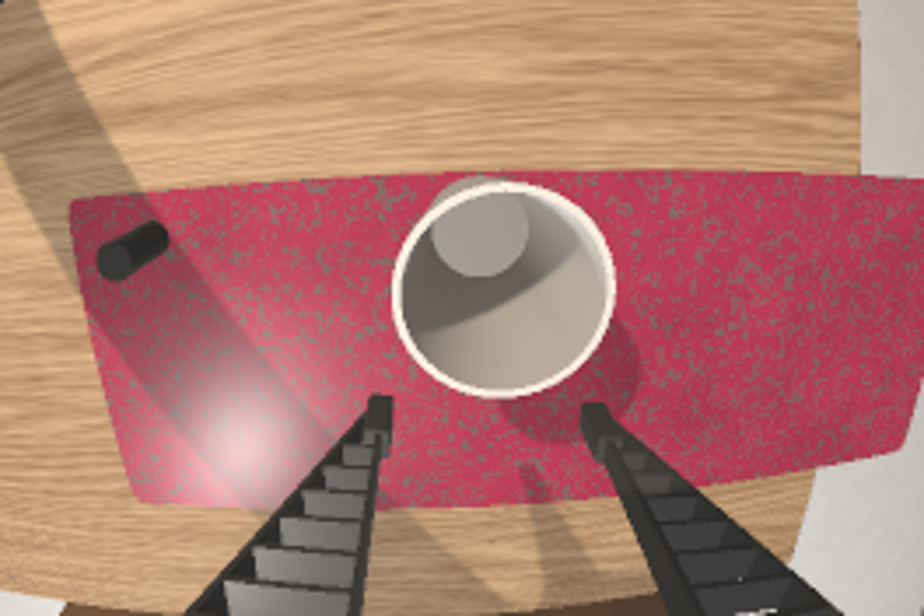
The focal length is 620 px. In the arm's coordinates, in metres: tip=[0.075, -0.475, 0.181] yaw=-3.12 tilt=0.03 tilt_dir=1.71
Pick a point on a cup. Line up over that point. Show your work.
Cup: pixel (502, 288)
Where the gripper would land: (461, 270)
Gap right in the picture ≈ 0.019 m
Gap up in the picture ≈ -0.003 m
Picture right, in the arm's axes = (cos(yaw), sin(yaw)) = (cos(-3.12), sin(-3.12)) = (-1.000, -0.022)
Picture up, in the arm's axes = (-sin(yaw), cos(yaw)) = (0.022, -1.000)
Move = gap right × picture right + gap up × picture up = 0.019 × (-1.000, -0.022) + (-0.003) × (0.022, -1.000) = (-0.019, 0.003) m
New position = tip + move = (0.075, -0.475) + (-0.019, 0.003) = (0.056, -0.472) m
Distance to move = √((-0.019)² + 0.003²) = 0.019 m
Lined up before the move (within 0.02 m)? 0.019 < 0.02, so yes
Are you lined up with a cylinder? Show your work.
Cylinder: pixel (131, 250)
Where the gripper would land: (461, 270)
Gap right in the picture ≈ -0.159 m
Gap up in the picture ≈ 0.013 m
Picture right, in the arm's axes = (cos(yaw), sin(yaw)) = (cos(-3.12), sin(-3.12)) = (-1.000, -0.022)
Picture up, in the arm's axes = (-sin(yaw), cos(yaw)) = (0.022, -1.000)
Move = gap right × picture right + gap up × picture up = -0.159 × (-1.000, -0.022) + 0.013 × (0.022, -1.000) = (0.159, -0.010) m
New position = tip + move = (0.075, -0.475) + (0.159, -0.010) = (0.234, -0.485) m
Distance to move = √(0.159² + (-0.010)²) = 0.159 m
Lined up (within 0.02 m)? 0.159 ≥ 0.02, so no
